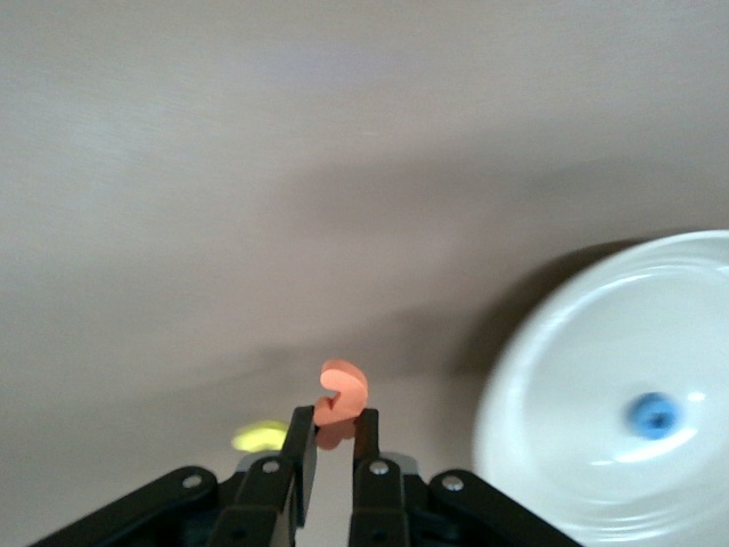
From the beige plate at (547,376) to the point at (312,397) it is 12.1 cm.
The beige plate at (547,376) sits 22.5 cm from the camera.
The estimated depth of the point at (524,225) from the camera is 20.9 cm.
